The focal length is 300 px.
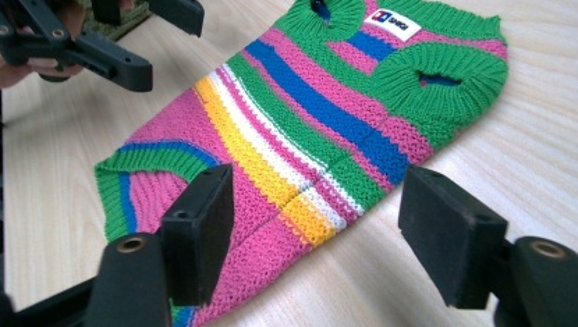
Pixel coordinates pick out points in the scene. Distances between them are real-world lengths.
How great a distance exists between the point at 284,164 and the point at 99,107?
0.214 metres

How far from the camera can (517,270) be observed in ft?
0.199

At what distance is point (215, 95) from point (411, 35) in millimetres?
138

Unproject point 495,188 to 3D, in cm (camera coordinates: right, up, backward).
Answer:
(9.5, -1.2, -13.9)

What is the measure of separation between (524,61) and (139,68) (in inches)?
8.32

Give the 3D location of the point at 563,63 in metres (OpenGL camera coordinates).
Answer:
(0.143, 0.052, -0.157)

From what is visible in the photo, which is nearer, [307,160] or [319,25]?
[307,160]

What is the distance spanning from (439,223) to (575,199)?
0.310 ft

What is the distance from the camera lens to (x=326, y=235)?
145 mm

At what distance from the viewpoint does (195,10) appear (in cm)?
21.1

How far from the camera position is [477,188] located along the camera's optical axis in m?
0.142

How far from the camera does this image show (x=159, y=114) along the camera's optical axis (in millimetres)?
232

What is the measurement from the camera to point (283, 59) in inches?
8.26

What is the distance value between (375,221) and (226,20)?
23.2 cm

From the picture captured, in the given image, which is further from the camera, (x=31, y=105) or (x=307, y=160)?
(x=31, y=105)

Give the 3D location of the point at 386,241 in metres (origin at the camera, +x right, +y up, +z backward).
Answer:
(0.046, -0.037, -0.143)

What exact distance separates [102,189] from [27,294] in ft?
0.267

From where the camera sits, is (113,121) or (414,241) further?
(113,121)

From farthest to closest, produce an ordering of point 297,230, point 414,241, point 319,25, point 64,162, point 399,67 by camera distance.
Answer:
point 64,162, point 319,25, point 399,67, point 297,230, point 414,241

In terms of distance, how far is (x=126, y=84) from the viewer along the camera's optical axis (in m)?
0.175

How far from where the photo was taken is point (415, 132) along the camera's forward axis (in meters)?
0.151

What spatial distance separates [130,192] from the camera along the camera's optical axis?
20.6 cm

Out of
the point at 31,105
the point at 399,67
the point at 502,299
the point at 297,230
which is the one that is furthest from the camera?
the point at 31,105
